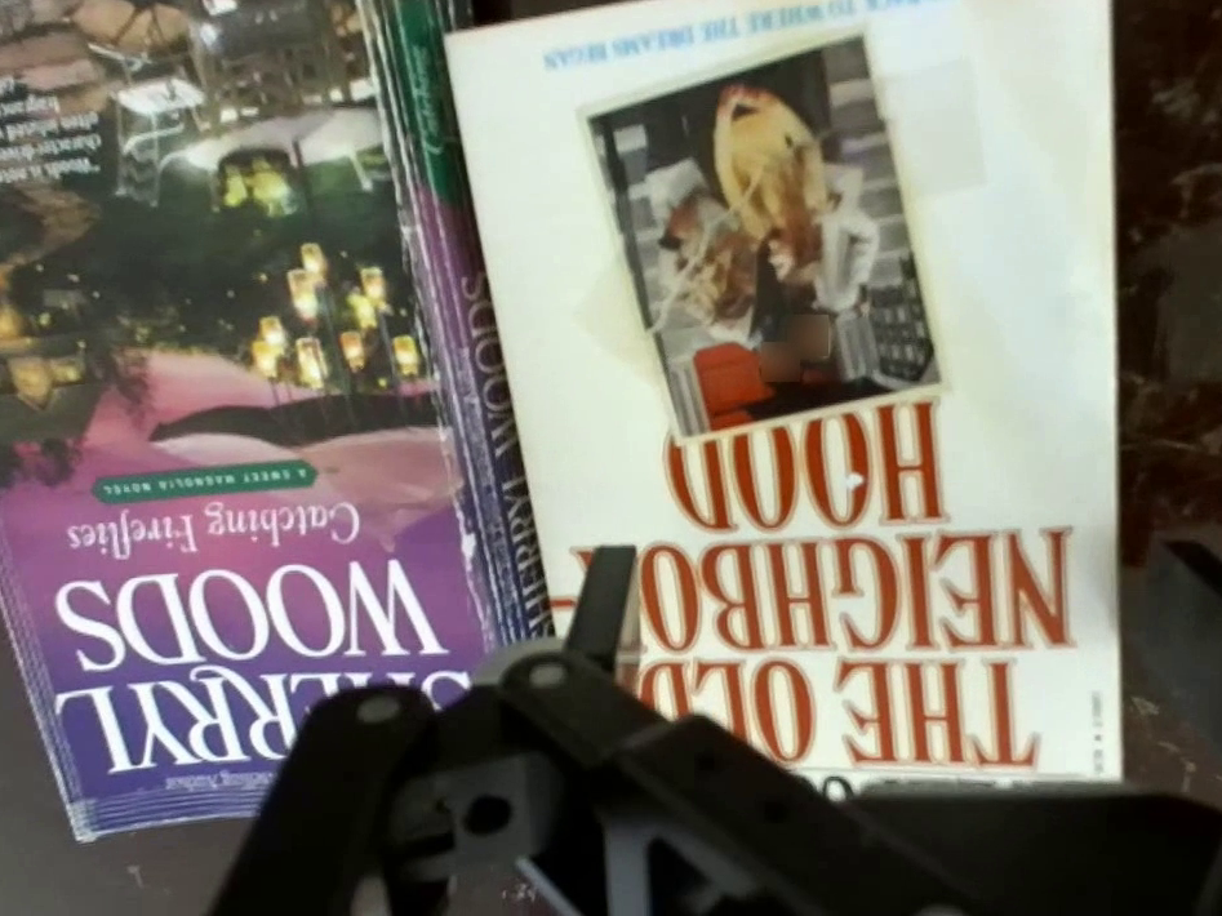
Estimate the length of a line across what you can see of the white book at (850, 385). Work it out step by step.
Real span ≈ 11.4 cm
Edges: (514, 392), (1115, 381)
Span in pixels = √((1115 - 514)² + (392 - 381)²) = 601 px
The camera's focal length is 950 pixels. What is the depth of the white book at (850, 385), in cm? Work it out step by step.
Distance = focal length × real span / span in pixels = 950 × 11.4 / 601 = 18.0 cm
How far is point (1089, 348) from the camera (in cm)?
16.9
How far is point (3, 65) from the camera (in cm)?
17.1
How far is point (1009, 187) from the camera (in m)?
0.164
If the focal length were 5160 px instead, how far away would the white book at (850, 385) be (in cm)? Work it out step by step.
Distance = focal length × real span / span in pixels = 5160 × 11.4 / 601 = 97.9 cm
